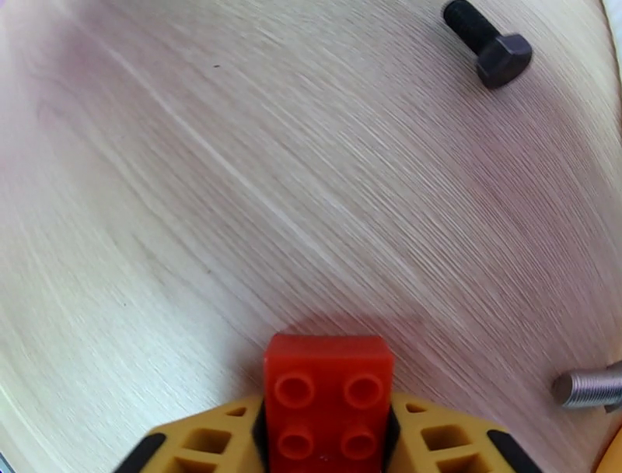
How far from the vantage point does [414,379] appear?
0.304ft

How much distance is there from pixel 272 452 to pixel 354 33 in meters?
0.129

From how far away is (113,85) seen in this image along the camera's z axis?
3.62 inches

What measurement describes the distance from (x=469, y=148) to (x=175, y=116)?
0.313 feet

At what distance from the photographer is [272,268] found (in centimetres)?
9.2

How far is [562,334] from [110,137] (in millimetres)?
181

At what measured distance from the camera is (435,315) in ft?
0.304

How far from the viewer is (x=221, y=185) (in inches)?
3.63

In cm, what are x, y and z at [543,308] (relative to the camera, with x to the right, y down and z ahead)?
(7.9, 2.2, 9.3)

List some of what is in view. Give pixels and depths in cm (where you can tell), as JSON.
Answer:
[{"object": "black screw", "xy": [490, 43], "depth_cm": 7.6}, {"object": "silver screw", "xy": [588, 387]}]

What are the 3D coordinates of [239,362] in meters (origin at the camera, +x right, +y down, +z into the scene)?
(-0.024, 0.036, 0.092)

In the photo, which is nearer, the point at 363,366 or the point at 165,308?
the point at 363,366

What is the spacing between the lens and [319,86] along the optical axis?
0.093 m

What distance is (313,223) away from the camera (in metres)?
0.092

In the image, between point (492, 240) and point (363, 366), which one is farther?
point (492, 240)

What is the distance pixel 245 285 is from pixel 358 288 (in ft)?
0.107

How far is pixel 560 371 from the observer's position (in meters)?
0.093
